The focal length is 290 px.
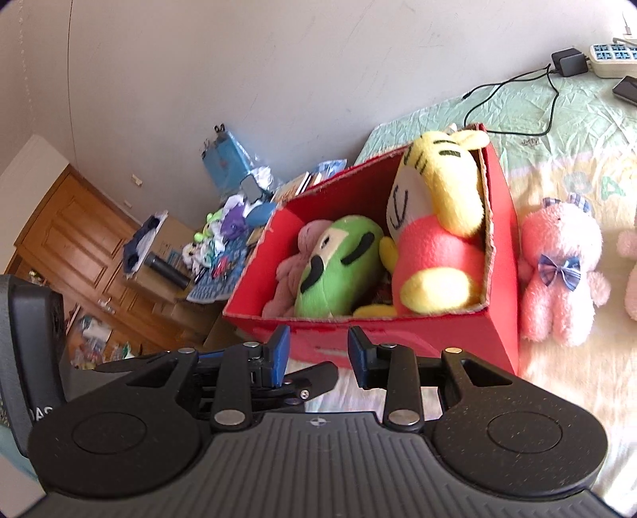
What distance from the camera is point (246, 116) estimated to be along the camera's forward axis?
84.7cm

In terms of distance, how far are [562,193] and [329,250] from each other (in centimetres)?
28.3

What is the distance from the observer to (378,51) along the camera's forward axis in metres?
0.53

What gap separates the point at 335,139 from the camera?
31.68 inches

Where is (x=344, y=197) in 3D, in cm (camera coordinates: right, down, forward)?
(3.0, -7.7, 37.1)

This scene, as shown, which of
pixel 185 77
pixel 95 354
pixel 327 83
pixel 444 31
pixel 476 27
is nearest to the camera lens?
pixel 476 27

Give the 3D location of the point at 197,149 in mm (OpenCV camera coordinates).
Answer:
(-502, -445, 1081)

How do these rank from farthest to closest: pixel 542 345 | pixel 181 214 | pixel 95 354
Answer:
pixel 95 354 > pixel 181 214 > pixel 542 345

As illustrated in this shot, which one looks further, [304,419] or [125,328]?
[125,328]

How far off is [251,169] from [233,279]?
0.41 m

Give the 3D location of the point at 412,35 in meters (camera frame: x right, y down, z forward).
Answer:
(0.190, -0.461, 0.465)

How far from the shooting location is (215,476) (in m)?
0.04

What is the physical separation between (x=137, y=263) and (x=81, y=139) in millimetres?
1200

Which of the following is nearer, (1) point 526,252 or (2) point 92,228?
(1) point 526,252

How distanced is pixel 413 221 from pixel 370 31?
1.769ft

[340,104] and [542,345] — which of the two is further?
[340,104]

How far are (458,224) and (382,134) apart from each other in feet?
1.84

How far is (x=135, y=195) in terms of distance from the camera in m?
1.75

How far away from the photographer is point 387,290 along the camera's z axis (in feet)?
0.99

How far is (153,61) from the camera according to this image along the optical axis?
736 mm

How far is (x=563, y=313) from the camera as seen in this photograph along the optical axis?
0.557ft

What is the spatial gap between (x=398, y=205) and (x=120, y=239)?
8.664 feet

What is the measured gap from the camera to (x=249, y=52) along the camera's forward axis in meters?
0.64
